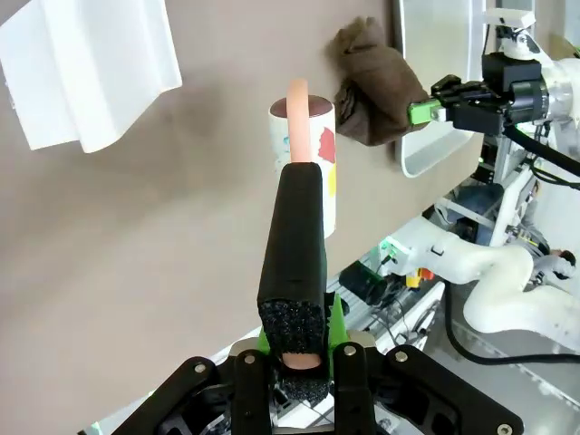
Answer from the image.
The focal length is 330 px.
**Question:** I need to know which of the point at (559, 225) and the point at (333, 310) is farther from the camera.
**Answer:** The point at (559, 225)

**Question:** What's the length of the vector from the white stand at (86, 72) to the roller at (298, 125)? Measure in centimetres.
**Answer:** 12.1 cm

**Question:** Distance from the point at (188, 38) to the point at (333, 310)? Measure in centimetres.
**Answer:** 24.9 cm

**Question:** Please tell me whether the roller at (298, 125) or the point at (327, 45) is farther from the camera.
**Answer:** The point at (327, 45)

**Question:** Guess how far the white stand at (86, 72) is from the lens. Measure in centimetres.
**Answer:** 13.2 cm

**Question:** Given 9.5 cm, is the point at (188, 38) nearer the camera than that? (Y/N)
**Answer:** N

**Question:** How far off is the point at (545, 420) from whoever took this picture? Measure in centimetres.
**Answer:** 205.5 cm

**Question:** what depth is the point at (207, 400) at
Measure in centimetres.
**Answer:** 9.4 cm

